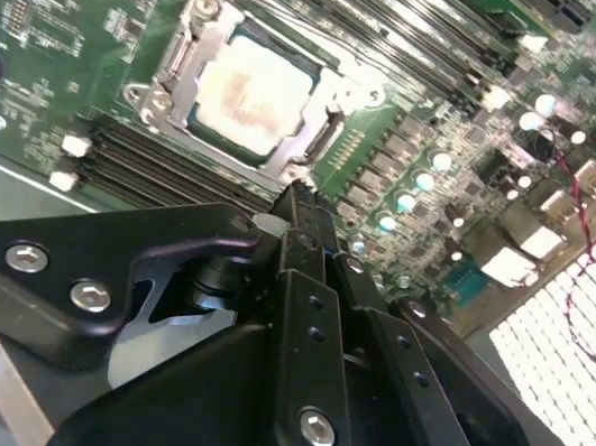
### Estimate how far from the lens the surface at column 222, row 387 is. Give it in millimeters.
69 mm.

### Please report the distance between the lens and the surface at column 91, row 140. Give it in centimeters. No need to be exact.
That's 20 cm.

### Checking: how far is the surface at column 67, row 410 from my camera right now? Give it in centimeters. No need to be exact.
Depth: 6 cm.

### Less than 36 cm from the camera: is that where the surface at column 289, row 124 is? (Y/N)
Y

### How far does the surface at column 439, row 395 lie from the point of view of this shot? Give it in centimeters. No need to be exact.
It's about 8 cm away.

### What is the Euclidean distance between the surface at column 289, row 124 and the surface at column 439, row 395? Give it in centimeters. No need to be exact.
It comes to 15 cm.

